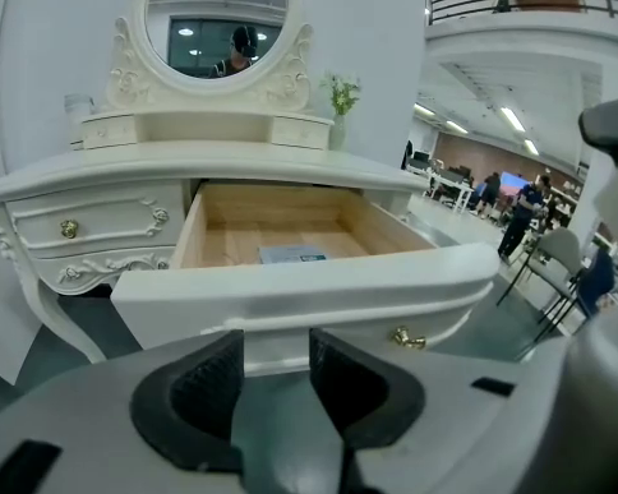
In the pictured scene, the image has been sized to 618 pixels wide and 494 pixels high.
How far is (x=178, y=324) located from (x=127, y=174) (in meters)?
0.232

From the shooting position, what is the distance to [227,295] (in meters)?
0.101

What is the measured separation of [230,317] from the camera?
10.6cm

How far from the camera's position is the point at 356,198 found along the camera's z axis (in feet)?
1.277

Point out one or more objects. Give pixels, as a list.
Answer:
- round mirror (221, 10)
- gold knob (409, 340)
- closed side drawer (93, 225)

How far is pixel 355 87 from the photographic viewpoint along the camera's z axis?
1.638 feet

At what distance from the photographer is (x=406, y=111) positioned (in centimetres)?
75.2

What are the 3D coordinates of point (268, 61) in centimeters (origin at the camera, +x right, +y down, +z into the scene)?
(-10.0, -56.6, 42.9)

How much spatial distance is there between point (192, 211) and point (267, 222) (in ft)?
0.598

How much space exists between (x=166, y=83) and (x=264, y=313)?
681 millimetres

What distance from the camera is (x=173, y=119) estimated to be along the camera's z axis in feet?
1.262

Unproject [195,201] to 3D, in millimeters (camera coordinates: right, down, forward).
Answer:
(-153, -63, 228)

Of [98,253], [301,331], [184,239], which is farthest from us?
[98,253]

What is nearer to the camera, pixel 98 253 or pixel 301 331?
pixel 301 331

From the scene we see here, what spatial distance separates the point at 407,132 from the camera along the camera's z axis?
2.682 feet

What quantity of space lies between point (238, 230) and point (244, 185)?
0.083m

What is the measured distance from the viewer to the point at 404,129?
79.8 cm

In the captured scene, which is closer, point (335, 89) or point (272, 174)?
point (272, 174)
